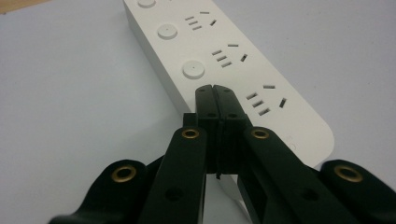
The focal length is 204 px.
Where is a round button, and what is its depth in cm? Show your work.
Location: (193, 69)
Edges: (183, 70), (204, 70)
Size in pixels = 204 - 183 = 21 px
Physical size ≈ 1.4 cm
Depth = focal length · physical size / size in pixels = 204 · 1.4 / 21 = 13.6 cm
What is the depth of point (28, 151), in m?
0.143
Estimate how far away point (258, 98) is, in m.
0.130
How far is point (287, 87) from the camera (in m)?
0.135
